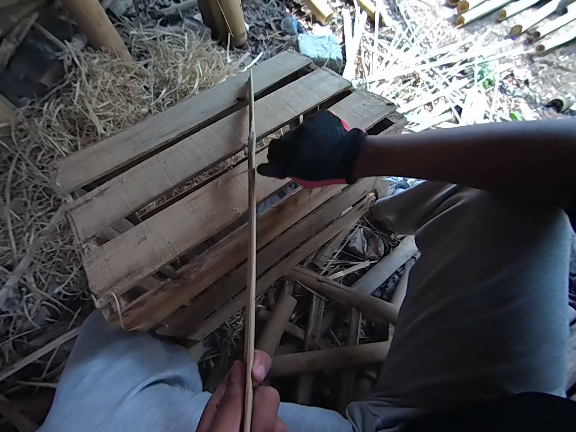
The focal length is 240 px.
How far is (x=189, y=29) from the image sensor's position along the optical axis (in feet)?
3.439

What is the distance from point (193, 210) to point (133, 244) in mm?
100

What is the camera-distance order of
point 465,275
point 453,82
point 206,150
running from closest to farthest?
point 465,275
point 206,150
point 453,82

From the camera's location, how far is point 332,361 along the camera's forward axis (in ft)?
1.905

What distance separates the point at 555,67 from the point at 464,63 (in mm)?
489

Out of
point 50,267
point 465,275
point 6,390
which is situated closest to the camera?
point 465,275

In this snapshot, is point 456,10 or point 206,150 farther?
point 456,10

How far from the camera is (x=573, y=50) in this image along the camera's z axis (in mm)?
1271

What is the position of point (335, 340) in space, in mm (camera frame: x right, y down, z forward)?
(131, 345, 679)

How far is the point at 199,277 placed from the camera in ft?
1.292

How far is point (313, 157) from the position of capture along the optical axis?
0.321 meters

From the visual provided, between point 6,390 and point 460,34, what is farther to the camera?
point 460,34

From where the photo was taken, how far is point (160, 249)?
361 mm

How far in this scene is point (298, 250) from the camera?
2.083 ft

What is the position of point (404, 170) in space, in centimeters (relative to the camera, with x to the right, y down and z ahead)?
(15.6, -6.0, 32.8)

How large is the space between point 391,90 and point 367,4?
0.638m

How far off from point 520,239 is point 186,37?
1275mm

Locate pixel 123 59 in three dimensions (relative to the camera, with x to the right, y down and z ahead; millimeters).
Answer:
(-618, -589, 921)

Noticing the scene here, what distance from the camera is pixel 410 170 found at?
0.328m

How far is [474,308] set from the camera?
32.8 cm

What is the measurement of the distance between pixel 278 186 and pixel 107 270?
280 millimetres

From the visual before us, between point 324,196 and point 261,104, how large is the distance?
0.231m
